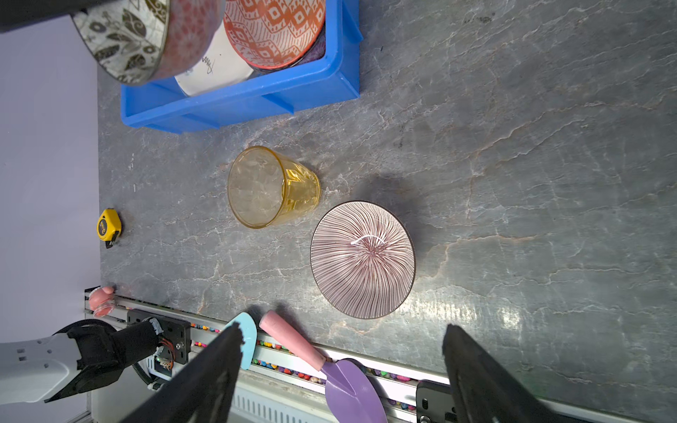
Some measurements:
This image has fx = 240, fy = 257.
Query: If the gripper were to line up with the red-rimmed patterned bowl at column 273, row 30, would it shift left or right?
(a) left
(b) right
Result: a
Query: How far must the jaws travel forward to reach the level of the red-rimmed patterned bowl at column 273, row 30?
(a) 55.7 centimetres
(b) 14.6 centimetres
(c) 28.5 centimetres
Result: c
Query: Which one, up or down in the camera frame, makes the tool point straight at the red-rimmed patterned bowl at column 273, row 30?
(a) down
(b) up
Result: b
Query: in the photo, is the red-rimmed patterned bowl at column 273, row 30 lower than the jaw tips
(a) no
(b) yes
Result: a
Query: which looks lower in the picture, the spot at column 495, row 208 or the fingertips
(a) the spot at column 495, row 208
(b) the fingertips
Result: b
